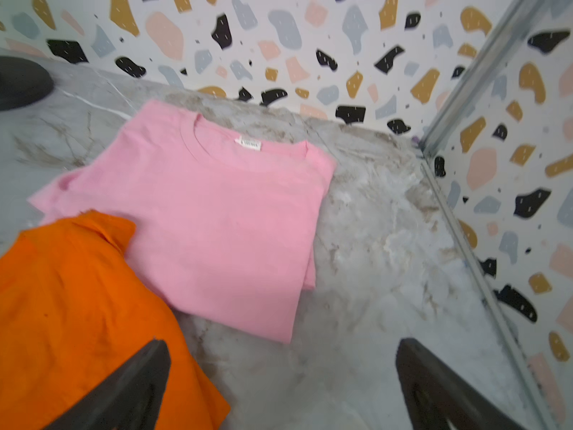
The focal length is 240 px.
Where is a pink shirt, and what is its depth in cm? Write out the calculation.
Pixel: (212, 223)
Edges: (73, 171), (313, 248)
Span in pixels = √((313 - 73)² + (248 - 171)²) = 252 px
Physical span ≈ 25.6 cm
Depth = focal length · physical span / span in pixels = 240 · 25.6 / 252 = 24.4 cm
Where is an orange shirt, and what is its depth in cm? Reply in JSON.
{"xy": [39, 306], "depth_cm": 16.8}
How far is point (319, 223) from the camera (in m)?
0.289
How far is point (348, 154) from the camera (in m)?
0.383
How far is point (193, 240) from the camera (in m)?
0.234
